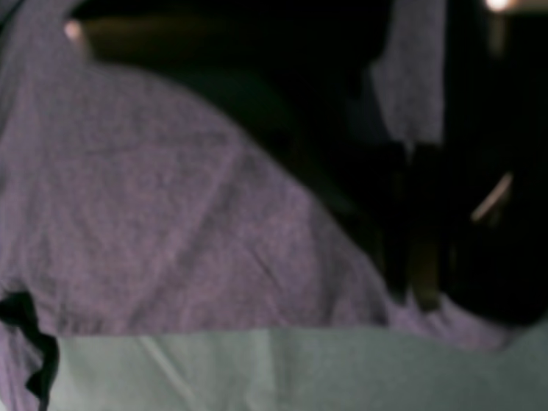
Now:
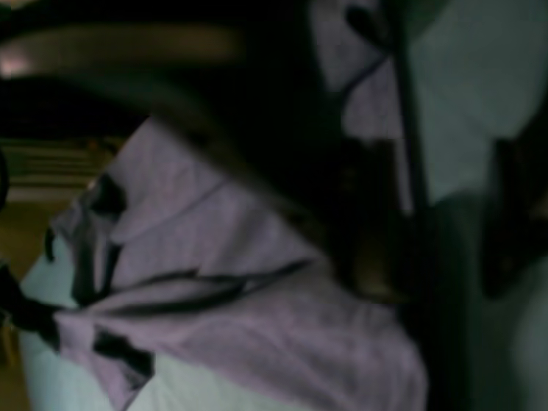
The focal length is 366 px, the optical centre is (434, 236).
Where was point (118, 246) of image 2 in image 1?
[1, 16]
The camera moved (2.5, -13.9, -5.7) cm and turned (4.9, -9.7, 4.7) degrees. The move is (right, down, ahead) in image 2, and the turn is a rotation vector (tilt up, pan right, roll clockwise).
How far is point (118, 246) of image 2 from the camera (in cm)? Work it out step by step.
Match in image 1: (1, 16)
Lens distortion: too large to triangulate
Depth by eye: about 43.5 cm
